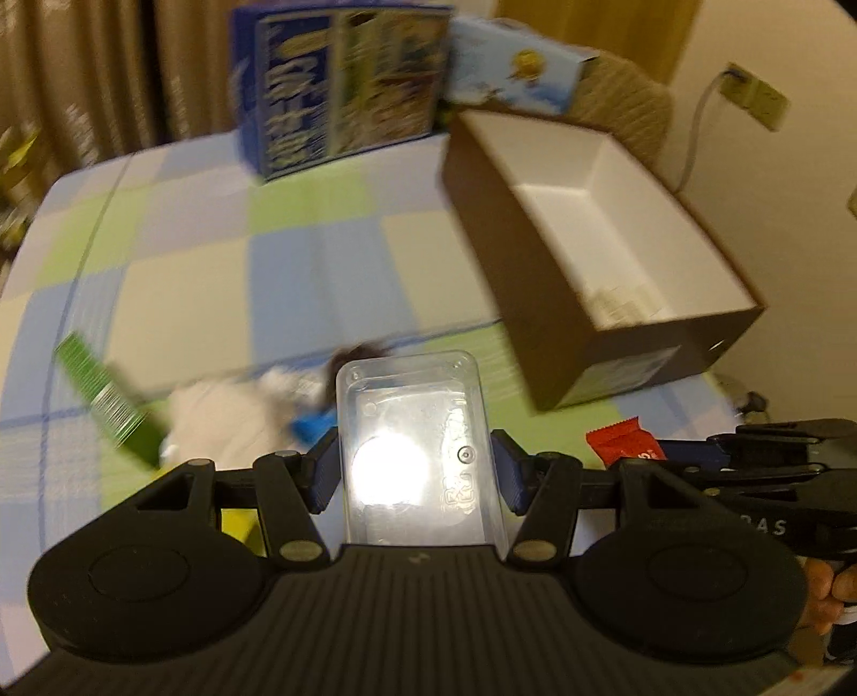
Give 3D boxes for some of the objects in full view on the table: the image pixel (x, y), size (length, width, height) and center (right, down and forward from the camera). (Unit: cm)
- dark brown object: [554, 338]; [38.1, 19.1, 11.3]; [11.4, -6.1, 34.8] cm

